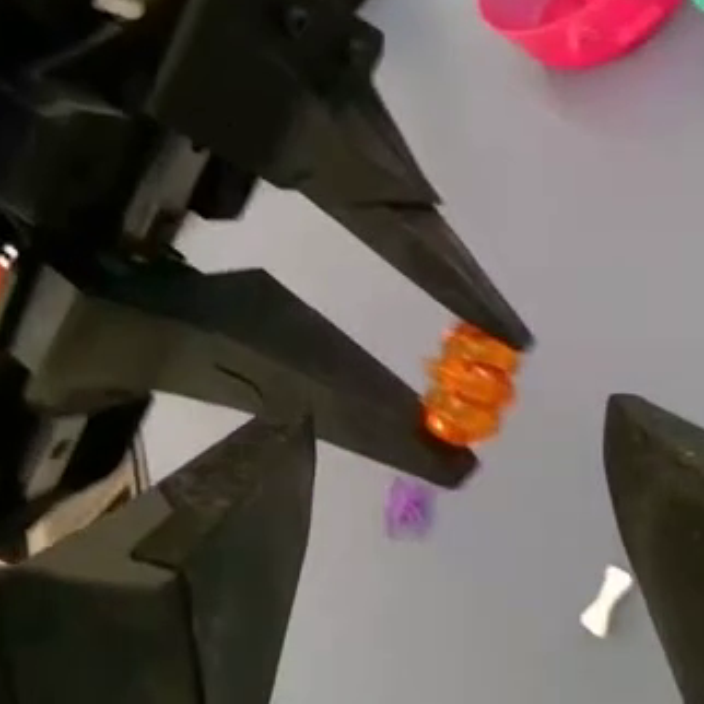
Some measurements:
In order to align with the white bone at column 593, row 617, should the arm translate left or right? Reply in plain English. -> From what I can see, right.
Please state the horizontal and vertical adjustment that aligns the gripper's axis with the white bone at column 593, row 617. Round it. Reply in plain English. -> Move 2 inches to the right and 6 inches down.
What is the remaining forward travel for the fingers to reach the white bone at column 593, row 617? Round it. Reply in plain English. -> Still 4 inches.
